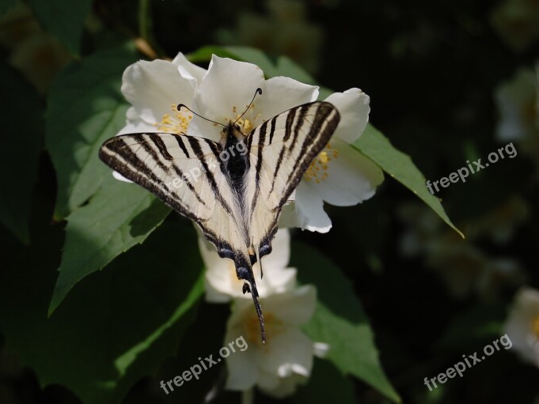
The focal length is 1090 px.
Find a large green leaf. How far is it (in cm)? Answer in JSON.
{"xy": [363, 143], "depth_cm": 28.5}
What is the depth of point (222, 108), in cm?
28.1
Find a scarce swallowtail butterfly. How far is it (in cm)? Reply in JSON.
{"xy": [229, 179], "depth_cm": 27.8}
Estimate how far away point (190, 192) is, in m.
0.272
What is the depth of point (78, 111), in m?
0.307
